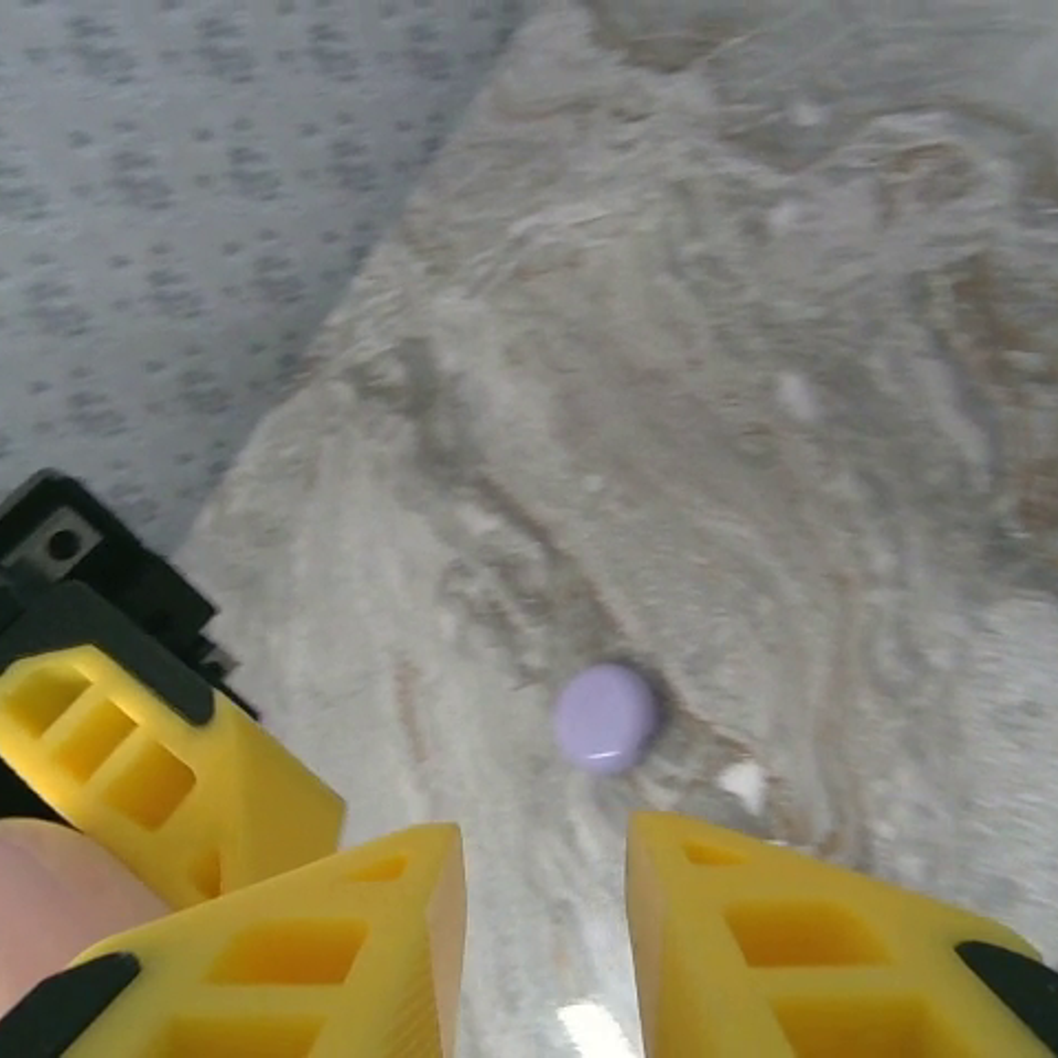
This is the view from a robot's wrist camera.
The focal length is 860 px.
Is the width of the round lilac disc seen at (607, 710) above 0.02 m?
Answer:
Yes
